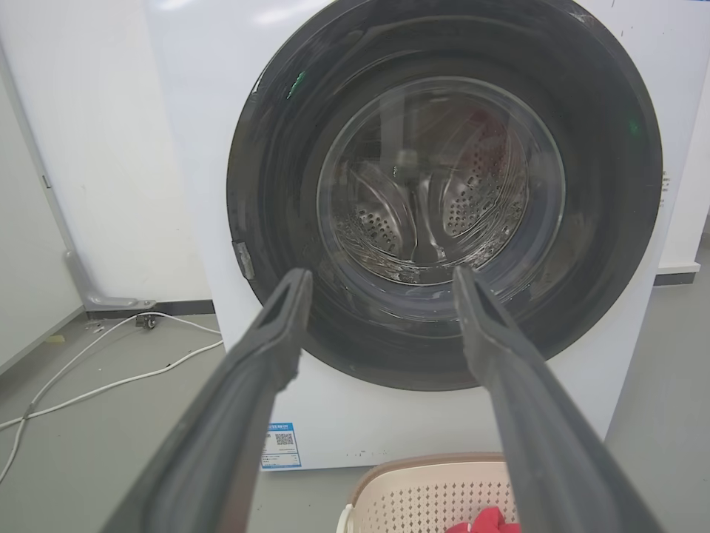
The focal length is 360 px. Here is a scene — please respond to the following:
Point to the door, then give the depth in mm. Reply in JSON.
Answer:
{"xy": [606, 223], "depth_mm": 400}

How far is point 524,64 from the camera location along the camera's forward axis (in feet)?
1.128

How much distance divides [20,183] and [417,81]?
1118 millimetres

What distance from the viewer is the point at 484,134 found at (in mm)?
421

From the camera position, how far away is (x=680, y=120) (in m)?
0.372

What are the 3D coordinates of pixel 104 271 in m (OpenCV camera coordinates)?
(-0.776, 0.014, 1.186)

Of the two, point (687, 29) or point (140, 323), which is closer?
point (687, 29)

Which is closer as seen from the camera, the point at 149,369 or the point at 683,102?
the point at 683,102

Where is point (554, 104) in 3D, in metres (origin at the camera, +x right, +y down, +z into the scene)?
(0.211, -0.173, 0.361)

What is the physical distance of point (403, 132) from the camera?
0.423 metres

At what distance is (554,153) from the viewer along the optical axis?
1.333 ft

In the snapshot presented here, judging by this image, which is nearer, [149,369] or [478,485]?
[478,485]

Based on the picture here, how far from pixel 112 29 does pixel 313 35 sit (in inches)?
33.61

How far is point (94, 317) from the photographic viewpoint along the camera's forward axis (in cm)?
124.8

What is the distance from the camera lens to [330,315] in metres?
0.479

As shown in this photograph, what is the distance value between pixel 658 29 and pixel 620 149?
0.433 ft

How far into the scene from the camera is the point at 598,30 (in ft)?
1.011

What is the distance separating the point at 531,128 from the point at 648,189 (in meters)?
0.147
